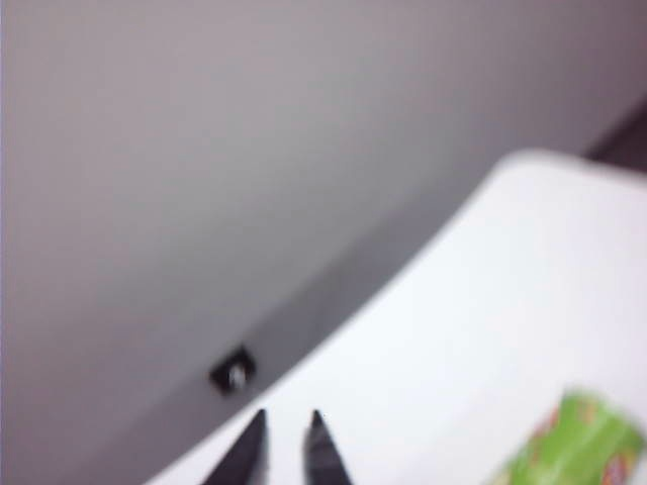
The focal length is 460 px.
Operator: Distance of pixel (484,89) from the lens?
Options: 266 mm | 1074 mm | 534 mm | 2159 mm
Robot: 1074 mm
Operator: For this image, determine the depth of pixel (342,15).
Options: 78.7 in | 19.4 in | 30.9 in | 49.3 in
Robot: 30.9 in
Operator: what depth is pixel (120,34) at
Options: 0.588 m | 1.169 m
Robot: 0.588 m
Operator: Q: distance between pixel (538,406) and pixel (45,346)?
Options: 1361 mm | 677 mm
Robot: 677 mm
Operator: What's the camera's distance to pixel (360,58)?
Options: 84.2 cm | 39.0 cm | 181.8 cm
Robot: 84.2 cm
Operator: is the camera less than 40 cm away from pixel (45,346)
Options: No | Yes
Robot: No
